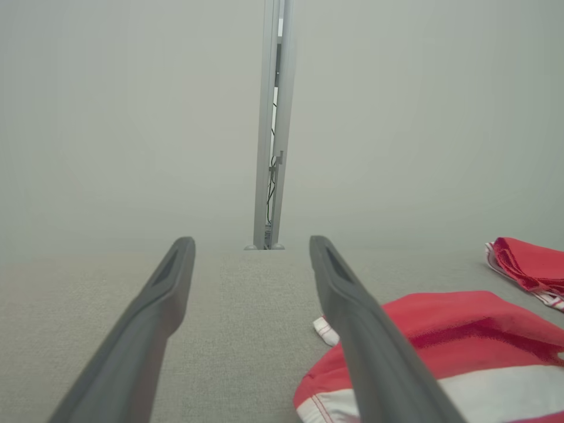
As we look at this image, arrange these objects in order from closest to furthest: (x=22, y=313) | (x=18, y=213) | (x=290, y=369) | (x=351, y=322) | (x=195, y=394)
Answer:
(x=351, y=322)
(x=195, y=394)
(x=290, y=369)
(x=22, y=313)
(x=18, y=213)

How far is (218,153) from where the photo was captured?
0.706m

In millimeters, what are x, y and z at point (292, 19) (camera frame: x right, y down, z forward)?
(24, -427, 656)

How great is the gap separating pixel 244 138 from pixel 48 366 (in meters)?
0.584

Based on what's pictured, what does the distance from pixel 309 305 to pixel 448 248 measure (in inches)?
29.28

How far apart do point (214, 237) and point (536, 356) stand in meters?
0.663

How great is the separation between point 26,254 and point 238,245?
564 millimetres

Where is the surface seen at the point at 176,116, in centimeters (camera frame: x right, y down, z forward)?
(-24.4, -22.0, 65.9)

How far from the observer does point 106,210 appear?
2.277 feet

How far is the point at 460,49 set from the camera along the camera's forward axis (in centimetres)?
73.3

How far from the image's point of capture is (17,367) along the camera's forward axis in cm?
22.9

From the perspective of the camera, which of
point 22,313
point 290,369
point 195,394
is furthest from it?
point 22,313

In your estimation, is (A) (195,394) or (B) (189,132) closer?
(A) (195,394)

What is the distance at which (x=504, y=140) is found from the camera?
83.1 centimetres

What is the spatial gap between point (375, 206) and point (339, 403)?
705mm

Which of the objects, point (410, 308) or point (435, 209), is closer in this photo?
point (410, 308)

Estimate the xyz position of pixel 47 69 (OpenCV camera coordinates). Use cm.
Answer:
(-49.6, -30.5, 56.9)

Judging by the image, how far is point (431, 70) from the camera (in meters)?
0.739

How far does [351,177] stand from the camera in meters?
0.799

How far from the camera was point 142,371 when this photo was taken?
5.8 cm

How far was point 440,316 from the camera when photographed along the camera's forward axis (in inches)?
9.76

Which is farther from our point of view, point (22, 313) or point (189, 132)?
point (189, 132)

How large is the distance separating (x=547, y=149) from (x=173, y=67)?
1031 mm
